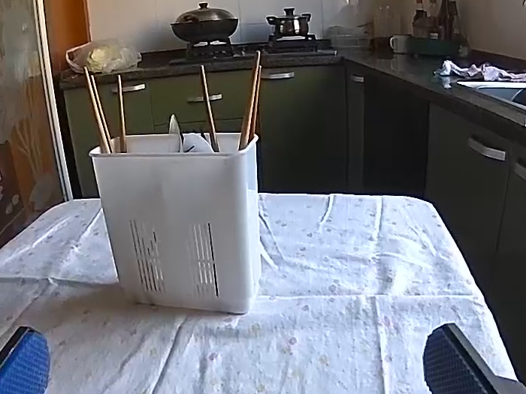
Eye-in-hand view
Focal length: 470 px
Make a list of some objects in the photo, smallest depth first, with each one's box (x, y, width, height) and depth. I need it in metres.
- green plastic basket: [406, 36, 52, 23], 1.838 m
- black wok with lid: [171, 2, 67, 42], 2.010 m

